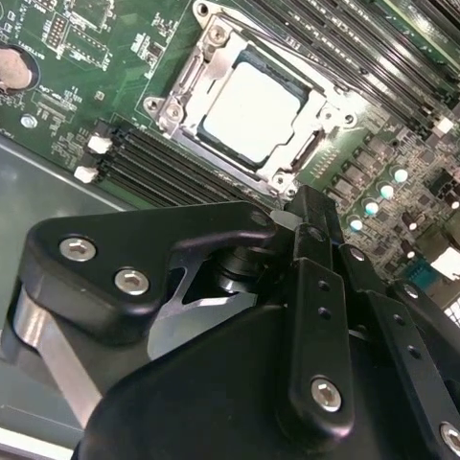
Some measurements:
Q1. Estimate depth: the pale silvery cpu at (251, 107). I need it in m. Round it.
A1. 0.21 m

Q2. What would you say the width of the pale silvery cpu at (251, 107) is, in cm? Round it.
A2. 4 cm

